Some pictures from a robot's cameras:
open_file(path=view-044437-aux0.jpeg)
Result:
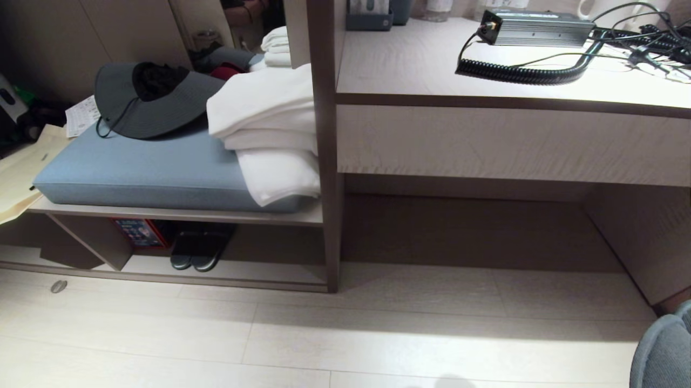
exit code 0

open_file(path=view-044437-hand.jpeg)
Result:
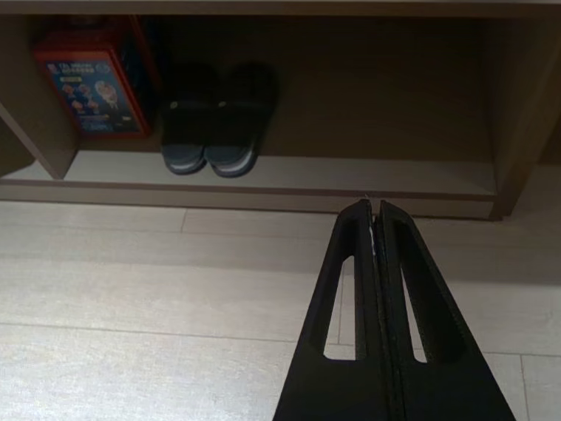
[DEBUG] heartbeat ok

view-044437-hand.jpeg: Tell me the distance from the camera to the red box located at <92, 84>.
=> Approximately 0.870 m
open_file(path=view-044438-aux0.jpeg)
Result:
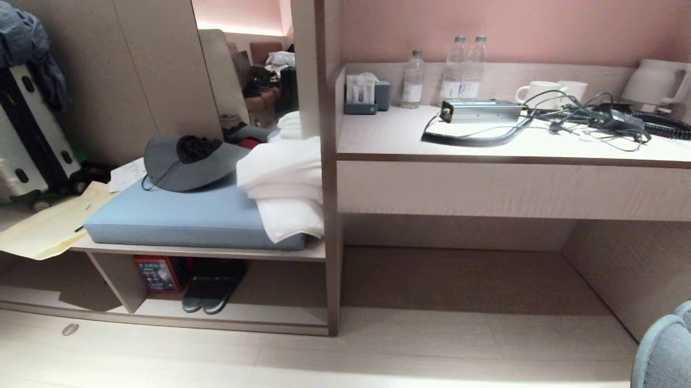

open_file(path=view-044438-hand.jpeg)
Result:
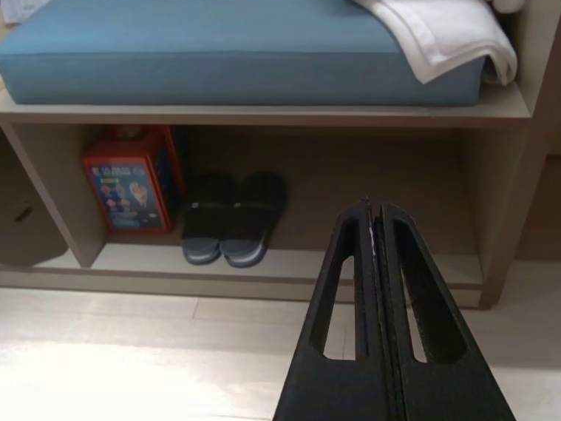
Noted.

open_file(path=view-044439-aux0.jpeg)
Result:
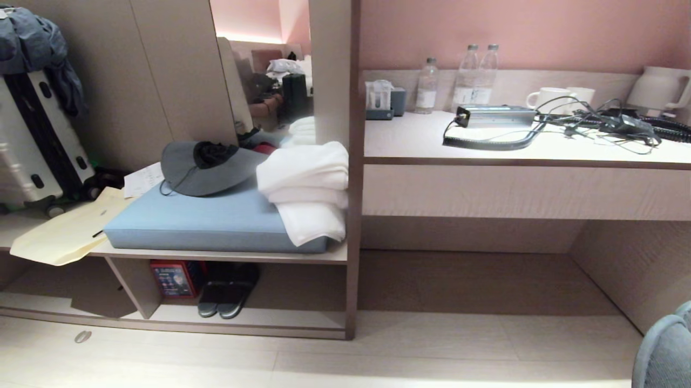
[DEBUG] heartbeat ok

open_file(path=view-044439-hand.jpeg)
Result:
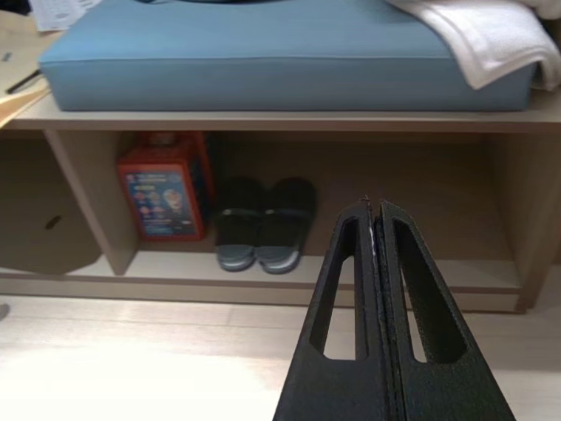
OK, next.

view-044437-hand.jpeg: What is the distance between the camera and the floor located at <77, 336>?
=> Approximately 0.830 m
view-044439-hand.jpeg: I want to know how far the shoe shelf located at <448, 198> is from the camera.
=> Approximately 1.067 m
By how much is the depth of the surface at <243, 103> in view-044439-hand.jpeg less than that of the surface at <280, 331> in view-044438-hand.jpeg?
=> 0.195 m
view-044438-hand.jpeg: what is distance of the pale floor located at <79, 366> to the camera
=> Approximately 0.924 m
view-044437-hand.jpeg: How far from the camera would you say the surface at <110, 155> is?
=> Approximately 0.946 m
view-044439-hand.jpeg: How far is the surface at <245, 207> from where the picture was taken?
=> Approximately 1.066 m
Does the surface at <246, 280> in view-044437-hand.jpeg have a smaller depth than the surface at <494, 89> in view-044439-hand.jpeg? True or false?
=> False
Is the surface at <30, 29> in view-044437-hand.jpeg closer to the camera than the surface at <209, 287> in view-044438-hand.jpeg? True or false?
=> True
